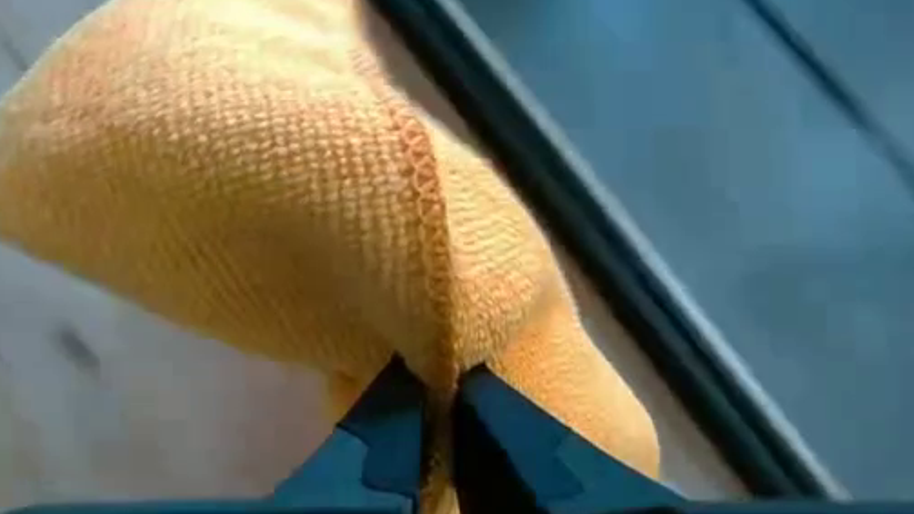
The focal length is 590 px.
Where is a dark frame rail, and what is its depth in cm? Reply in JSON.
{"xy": [573, 209], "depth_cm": 27.9}
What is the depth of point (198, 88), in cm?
10.0
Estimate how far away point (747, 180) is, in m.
1.248
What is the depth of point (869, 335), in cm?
121.2
